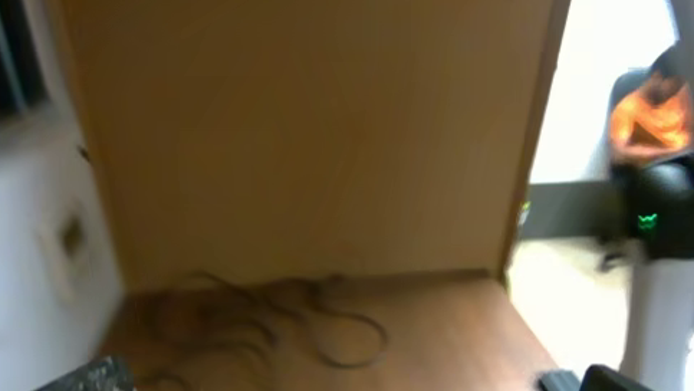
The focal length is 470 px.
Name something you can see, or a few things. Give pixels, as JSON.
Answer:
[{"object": "cables", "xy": [265, 337]}]

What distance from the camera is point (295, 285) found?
1003 mm

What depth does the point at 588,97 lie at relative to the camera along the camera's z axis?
8.788 ft

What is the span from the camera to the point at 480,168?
953 mm

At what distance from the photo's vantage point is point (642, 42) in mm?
2568

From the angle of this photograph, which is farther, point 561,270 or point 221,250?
point 561,270

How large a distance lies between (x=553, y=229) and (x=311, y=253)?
2.473 metres

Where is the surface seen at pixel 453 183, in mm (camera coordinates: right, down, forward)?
(221, -25, 962)

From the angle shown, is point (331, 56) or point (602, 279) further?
point (602, 279)

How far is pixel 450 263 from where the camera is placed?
3.445 feet

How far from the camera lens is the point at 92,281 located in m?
0.834

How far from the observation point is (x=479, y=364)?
777 millimetres

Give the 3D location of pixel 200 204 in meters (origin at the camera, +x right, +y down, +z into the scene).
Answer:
(-0.287, 0.019, 0.927)

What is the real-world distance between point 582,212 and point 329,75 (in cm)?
266.2

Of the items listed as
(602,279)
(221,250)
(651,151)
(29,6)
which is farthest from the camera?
(602,279)

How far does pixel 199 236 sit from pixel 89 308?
0.766ft

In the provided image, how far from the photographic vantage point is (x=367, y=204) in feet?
3.158
